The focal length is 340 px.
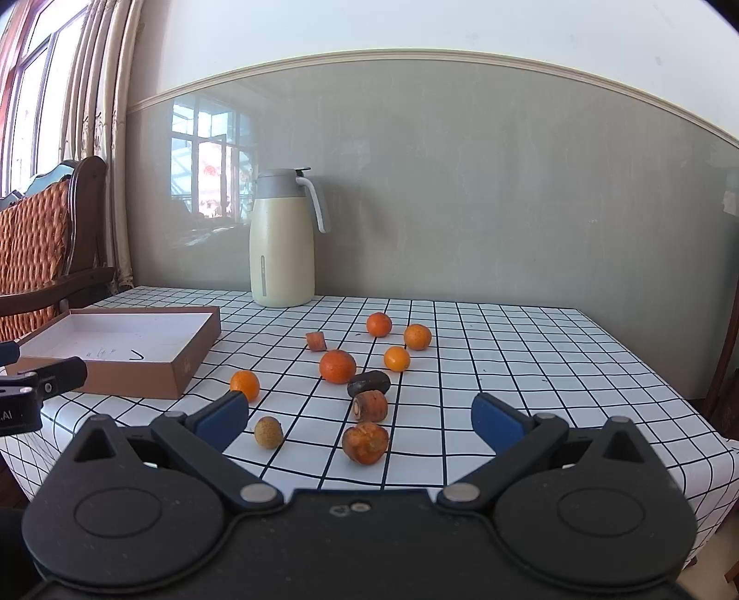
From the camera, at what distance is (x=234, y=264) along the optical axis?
0.829m

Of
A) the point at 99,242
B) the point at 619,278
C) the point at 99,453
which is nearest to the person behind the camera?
the point at 99,453

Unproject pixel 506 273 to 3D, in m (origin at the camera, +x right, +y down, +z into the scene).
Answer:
(0.323, -0.089, 0.718)

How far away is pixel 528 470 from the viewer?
64 millimetres

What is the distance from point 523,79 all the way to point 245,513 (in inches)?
34.01

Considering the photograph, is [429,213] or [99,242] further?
[99,242]

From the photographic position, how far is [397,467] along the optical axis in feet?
0.861

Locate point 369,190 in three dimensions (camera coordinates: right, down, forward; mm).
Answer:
(18, -269, 723)

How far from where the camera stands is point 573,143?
1.975 feet

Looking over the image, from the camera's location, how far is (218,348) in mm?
489

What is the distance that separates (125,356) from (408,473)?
43.9 cm

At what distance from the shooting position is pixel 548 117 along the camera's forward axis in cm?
59.7

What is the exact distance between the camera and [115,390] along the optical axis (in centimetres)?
33.1

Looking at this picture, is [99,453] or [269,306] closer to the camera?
[99,453]

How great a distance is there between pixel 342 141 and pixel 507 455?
759 millimetres

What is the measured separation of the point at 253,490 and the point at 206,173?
35.63 inches

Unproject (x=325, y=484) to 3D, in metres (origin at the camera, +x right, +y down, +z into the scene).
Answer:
(-0.028, 0.133, 0.244)

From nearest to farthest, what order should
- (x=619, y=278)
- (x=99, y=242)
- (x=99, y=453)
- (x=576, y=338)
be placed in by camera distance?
(x=99, y=453) → (x=576, y=338) → (x=619, y=278) → (x=99, y=242)

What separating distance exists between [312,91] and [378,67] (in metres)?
0.164

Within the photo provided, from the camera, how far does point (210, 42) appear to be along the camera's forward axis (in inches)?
26.68

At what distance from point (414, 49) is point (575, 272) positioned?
0.631 m

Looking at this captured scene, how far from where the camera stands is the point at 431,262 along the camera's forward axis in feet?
2.438

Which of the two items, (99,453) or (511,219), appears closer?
(99,453)
